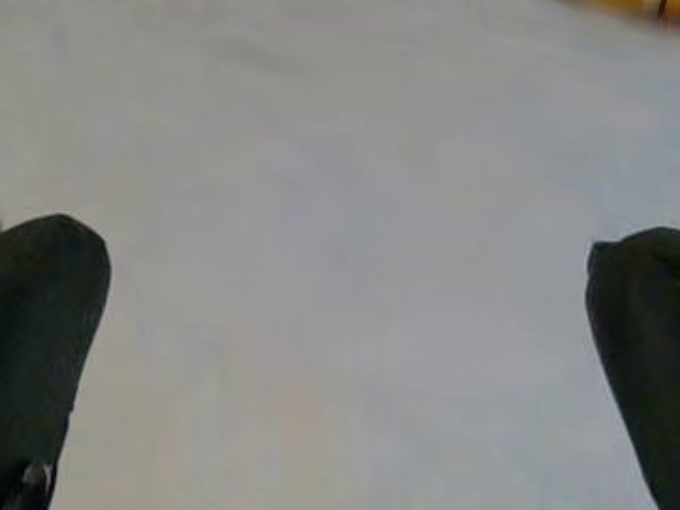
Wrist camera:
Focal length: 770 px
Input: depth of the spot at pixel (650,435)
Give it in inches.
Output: 3.5 inches
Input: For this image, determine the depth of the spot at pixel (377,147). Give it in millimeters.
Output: 539 millimeters
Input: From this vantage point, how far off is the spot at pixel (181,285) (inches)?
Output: 16.1 inches
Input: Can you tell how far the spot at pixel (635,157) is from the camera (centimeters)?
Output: 52.7 centimeters
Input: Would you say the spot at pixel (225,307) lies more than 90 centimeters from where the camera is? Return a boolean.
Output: False
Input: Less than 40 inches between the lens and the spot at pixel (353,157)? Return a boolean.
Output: True
